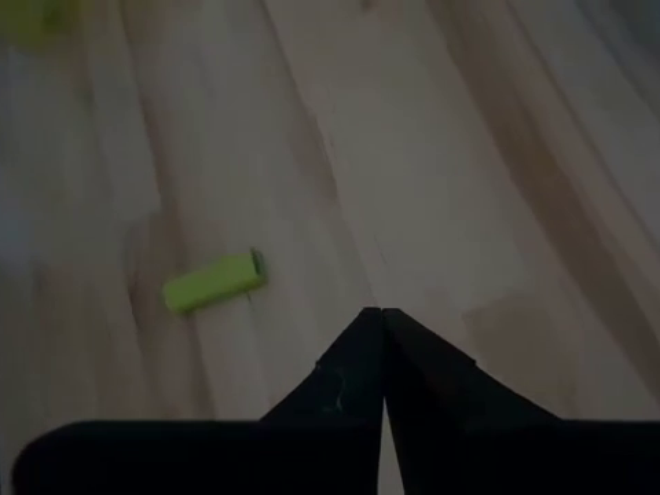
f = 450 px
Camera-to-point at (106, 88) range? 42.0 centimeters
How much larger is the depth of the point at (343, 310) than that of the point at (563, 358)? 4.8 centimeters
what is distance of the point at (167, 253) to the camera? 35.5 centimeters
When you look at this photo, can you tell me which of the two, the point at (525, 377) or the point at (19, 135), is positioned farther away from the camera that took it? The point at (19, 135)
